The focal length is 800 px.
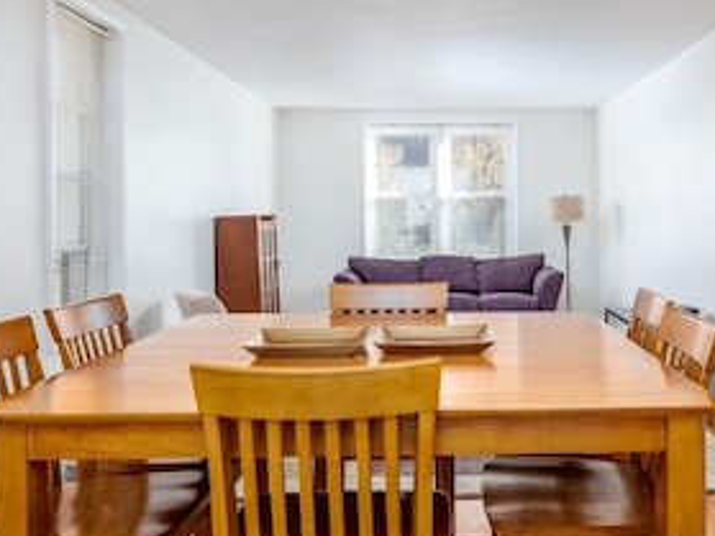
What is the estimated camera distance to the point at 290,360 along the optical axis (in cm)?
201

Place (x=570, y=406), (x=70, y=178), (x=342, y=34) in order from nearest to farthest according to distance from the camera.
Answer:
(x=570, y=406) → (x=70, y=178) → (x=342, y=34)

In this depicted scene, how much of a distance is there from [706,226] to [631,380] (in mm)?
3605

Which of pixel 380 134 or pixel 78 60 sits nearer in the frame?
pixel 78 60

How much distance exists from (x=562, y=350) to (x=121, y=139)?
2858mm

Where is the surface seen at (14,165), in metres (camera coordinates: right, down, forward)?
(-1.31, -0.41, 3.30)

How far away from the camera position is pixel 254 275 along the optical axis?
5832mm

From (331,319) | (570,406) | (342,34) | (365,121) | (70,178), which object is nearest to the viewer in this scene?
(570,406)

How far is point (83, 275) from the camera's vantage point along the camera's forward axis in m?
4.13

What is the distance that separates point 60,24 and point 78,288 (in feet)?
4.06

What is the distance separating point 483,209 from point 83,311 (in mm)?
6211

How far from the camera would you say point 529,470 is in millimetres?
2011

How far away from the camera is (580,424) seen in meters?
1.57

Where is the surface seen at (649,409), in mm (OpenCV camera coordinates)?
(570, 273, 1519)

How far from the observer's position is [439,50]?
5.21 meters

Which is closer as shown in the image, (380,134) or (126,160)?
(126,160)

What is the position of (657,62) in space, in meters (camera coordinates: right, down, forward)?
(2.21, -1.51, 5.60)

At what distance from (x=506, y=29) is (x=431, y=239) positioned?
380 centimetres

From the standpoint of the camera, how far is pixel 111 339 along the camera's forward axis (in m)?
2.58

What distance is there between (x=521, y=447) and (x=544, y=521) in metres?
0.25

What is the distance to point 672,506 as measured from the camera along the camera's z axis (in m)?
1.58

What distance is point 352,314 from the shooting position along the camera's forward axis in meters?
3.07

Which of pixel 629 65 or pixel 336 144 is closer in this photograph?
pixel 629 65
